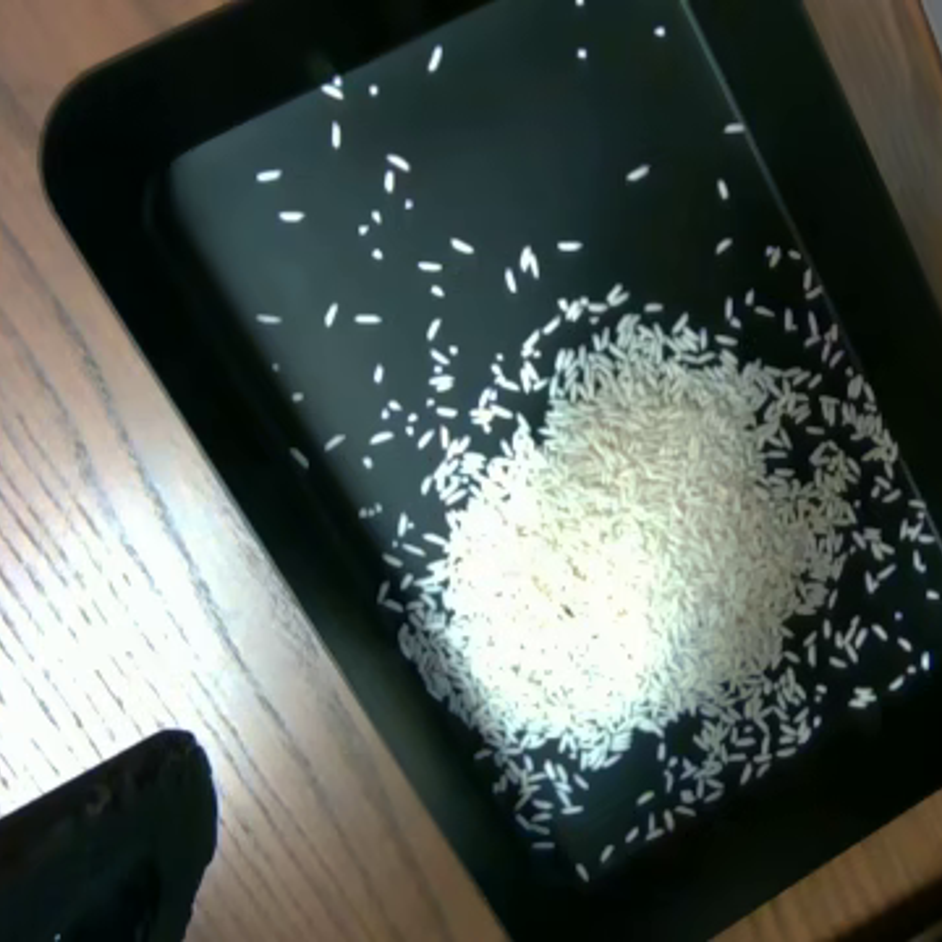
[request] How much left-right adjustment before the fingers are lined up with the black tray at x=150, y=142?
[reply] Left by 11.4 centimetres
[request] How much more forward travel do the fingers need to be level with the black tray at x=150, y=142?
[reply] ~16.1 centimetres
